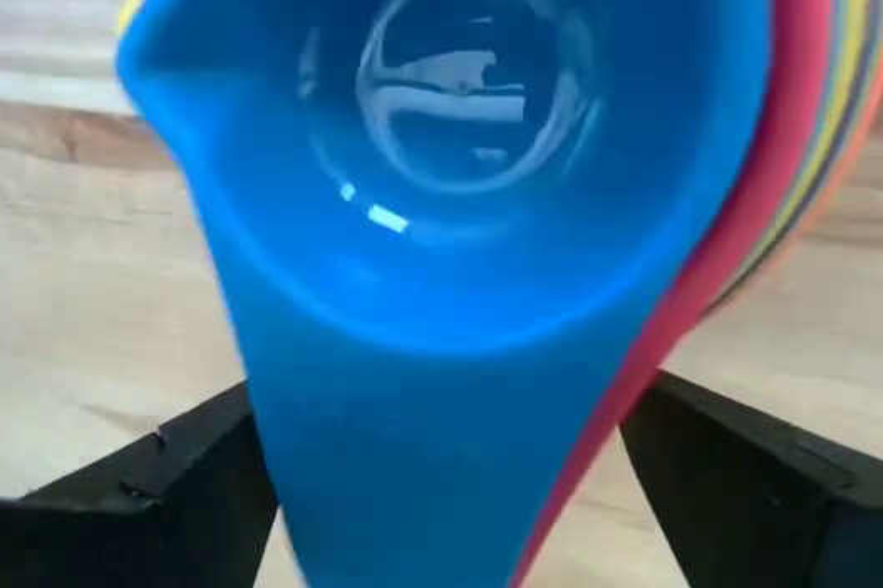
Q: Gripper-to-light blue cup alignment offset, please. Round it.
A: left 1 cm; up 3 cm
